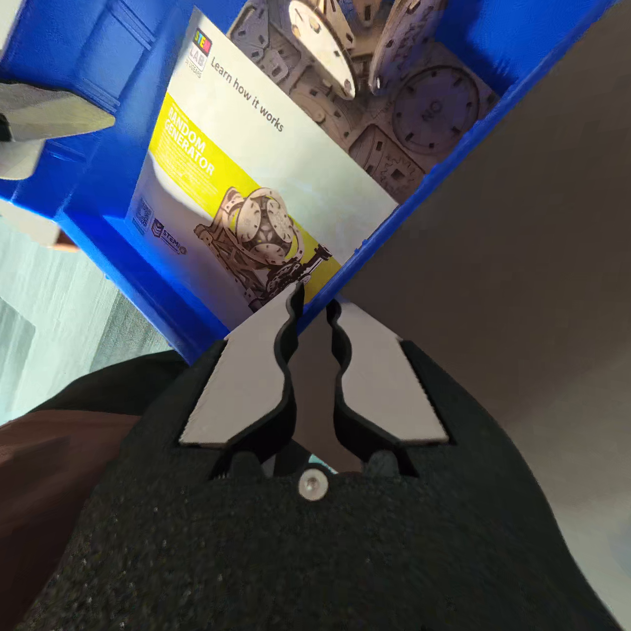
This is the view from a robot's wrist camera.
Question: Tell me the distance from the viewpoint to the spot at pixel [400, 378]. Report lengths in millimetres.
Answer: About 80 millimetres

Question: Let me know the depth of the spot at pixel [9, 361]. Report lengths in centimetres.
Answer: About 164.2 centimetres

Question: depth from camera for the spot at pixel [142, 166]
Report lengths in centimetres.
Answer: About 21.6 centimetres

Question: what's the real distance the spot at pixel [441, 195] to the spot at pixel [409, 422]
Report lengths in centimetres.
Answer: About 24.6 centimetres

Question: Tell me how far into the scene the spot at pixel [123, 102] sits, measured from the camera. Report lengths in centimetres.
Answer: About 18.2 centimetres

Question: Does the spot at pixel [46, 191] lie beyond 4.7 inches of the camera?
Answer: Yes

